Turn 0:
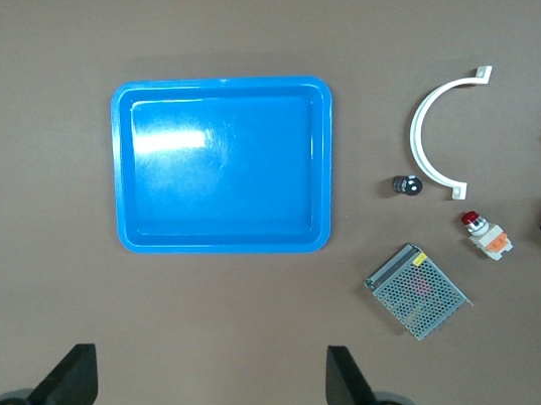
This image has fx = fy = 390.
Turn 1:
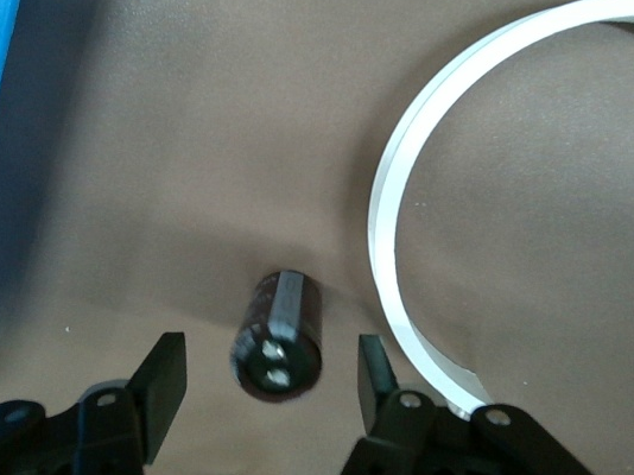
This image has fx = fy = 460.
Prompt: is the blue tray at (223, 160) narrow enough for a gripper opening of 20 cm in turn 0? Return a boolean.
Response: false

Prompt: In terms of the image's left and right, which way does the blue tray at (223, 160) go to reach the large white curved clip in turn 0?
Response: right

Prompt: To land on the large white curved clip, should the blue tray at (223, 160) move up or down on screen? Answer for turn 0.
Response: up

